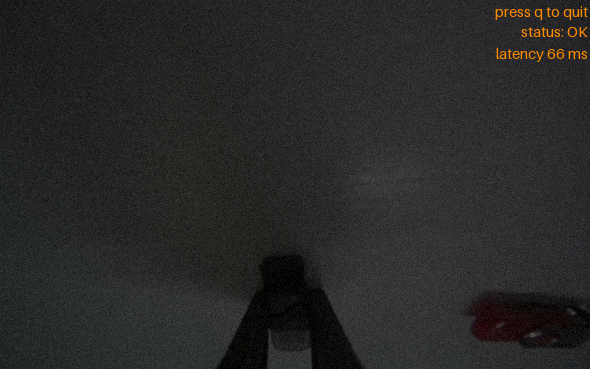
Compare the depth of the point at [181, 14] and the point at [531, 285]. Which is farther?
the point at [531, 285]
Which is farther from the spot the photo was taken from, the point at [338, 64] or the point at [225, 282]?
the point at [225, 282]
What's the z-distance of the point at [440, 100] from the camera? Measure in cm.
approximately 4.6 cm
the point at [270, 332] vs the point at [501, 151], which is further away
the point at [270, 332]
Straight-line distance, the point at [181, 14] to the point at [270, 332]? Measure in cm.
approximately 10.1 cm
